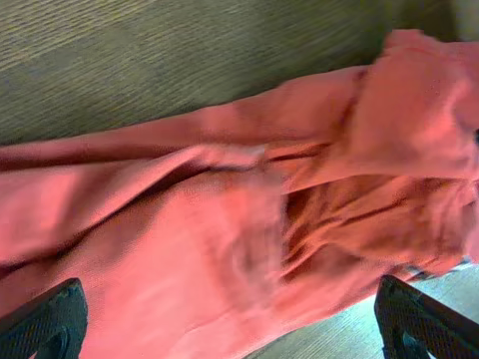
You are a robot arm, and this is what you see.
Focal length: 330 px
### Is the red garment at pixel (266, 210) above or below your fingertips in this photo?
In the photo, the red garment at pixel (266, 210) is above the fingertips.

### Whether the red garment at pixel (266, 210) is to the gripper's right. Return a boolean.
true

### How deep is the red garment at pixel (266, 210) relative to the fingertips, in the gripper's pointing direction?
About 120 mm along the axis.

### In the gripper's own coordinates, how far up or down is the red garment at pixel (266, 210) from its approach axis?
Shift 45 mm down.

